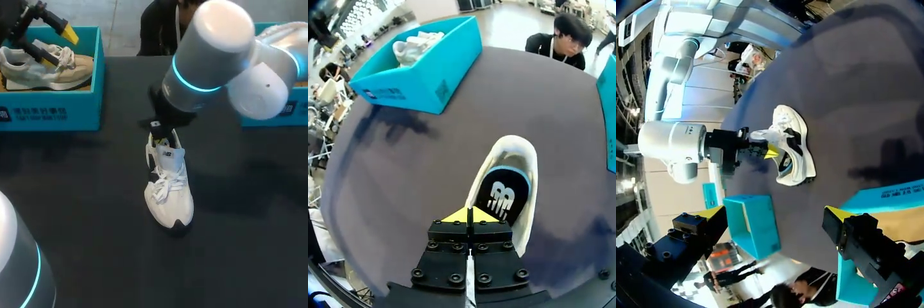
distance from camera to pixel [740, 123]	85.6 cm
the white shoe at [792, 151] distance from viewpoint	38.7 cm
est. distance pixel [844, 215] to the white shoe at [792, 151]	31.5 cm
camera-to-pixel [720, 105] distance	248.4 cm
